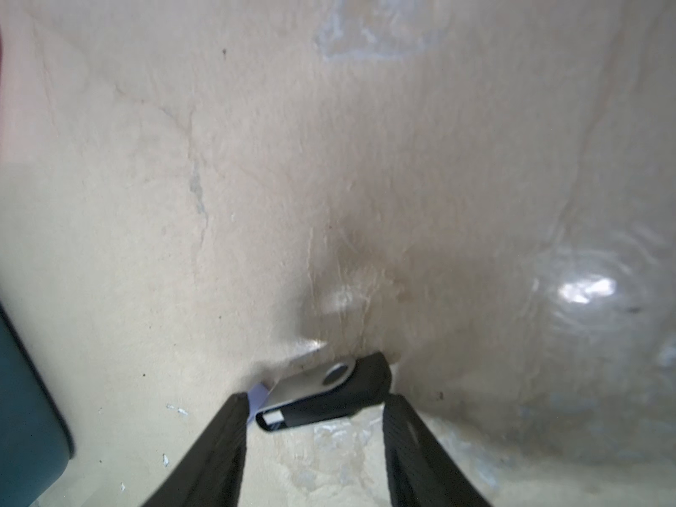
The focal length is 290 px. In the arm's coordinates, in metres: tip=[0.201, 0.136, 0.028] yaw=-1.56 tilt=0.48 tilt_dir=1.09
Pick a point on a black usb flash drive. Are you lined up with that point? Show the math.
Black usb flash drive: pixel (323, 395)
Spot straight below the gripper: (318, 412)
Error right in the picture ≈ 0.001 m
Error up in the picture ≈ 0.005 m
Picture right, in the arm's axes = (cos(yaw), sin(yaw)) = (cos(-1.56), sin(-1.56)) = (0.011, -1.000)
Picture up, in the arm's axes = (-sin(yaw), cos(yaw)) = (1.000, 0.011)
Move = error right × picture right + error up × picture up = 0.001 × (0.011, -1.000) + 0.005 × (1.000, 0.011) = (0.005, -0.001) m
Goal = tip + move = (0.201, 0.136) + (0.005, -0.001) = (0.206, 0.135) m
Distance to move = √(0.005² + (-0.001)²) = 0.005 m
Lined up (within 0.02 m)? 0.005 < 0.02, so yes
